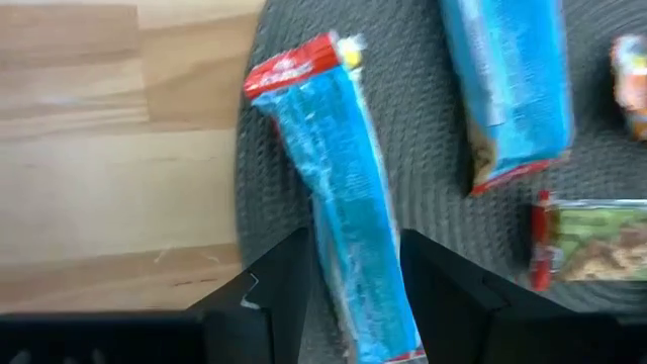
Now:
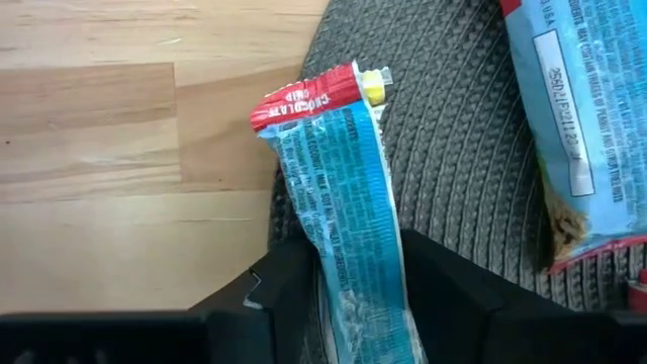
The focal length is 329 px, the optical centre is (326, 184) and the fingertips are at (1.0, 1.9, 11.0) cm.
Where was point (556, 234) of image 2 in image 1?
[476, 161]
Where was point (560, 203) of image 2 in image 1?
[478, 134]
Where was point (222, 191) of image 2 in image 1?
[189, 130]
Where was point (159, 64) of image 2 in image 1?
[120, 6]
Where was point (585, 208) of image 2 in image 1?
[496, 136]
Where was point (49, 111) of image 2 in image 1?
[4, 50]
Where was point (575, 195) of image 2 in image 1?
[488, 126]
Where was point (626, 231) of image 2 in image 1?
[526, 154]
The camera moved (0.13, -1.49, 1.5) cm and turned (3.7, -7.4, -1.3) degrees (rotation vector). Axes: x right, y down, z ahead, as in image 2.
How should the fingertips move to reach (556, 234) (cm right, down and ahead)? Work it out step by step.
Match in image 1: (476, 161)
Lens distortion: small
With the camera's turn undone = (476, 161) rotated by (-3.7, 7.4, 1.3) degrees = (531, 186)
Disparity in y = 186 - 234 = -48 px
Pixels from centre = 186 - 184 = 2 px
Depth = (focal length * move down - pixels from centre * move ahead) / disparity = (329 * (-1.49) - 2 * 1.5) / (-48) = (-490.21 - 3) / (-48) = -493.21 / (-48) = 10.3 cm
Right of the camera = (x - centre x) * depth / focal length = (556 - 326) * 10.3 / 329 = 7.2 cm
Down from the camera = (y - centre y) * depth / focal length = (234 - 184) * 10.3 / 329 = 1.6 cm
From the fingertips = (right, down, depth) - fingertips = (7.2, 1.6, 10.3) - (1.0, 1.9, 11.0) = (6.2, -0.3, -0.7) cm
Is that point where the fingertips would close? no
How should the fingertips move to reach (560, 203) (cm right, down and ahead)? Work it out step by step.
Match in image 1: (478, 134)
Lens distortion: small
With the camera's turn undone = (478, 134) rotated by (-3.7, 7.4, 1.3) degrees = (533, 157)
Disparity in y = 157 - 203 = -46 px
Pixels from centre = 157 - 184 = -27 px
Depth = (focal length * move down - pixels from centre * move ahead) / disparity = (329 * (-1.49) - (-27) * 1.5) / (-46) = (-490.21 - (-40.5)) / (-46) = -449.71 / (-46) = 9.8 cm
Right of the camera = (x - centre x) * depth / focal length = (560 - 326) * 9.8 / 329 = 7.0 cm
Down from the camera = (y - centre y) * depth / focal length = (203 - 184) * 9.8 / 329 = 0.6 cm
From the fingertips = (right, down, depth) - fingertips = (7.0, 0.6, 9.8) - (1.0, 1.9, 11.0) = (6.0, -1.3, -1.2) cm
Is that point where the fingertips would close? no
